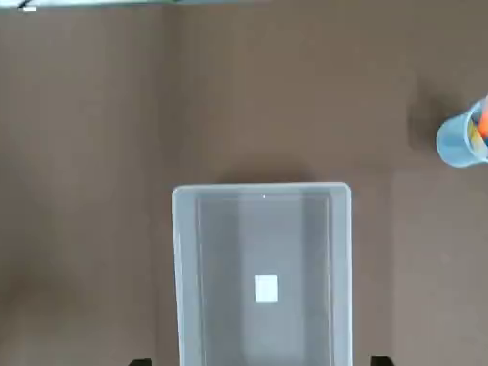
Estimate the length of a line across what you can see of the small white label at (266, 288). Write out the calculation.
Real span ≈ 4.5 cm
Edges: (266, 274), (266, 302)
Span in the image = 302 - 274 = 28 px
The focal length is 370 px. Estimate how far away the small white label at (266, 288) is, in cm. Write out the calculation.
Depth = focal length × real span / span in the image = 370 × 4.5 / 28 = 59.5 cm
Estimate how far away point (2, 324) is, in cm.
59.0
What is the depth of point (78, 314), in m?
0.594
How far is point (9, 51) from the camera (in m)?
0.567
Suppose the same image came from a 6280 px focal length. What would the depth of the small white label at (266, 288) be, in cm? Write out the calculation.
Depth = focal length × real span / span in the image = 6280 × 4.5 / 28 = 1009.3 cm
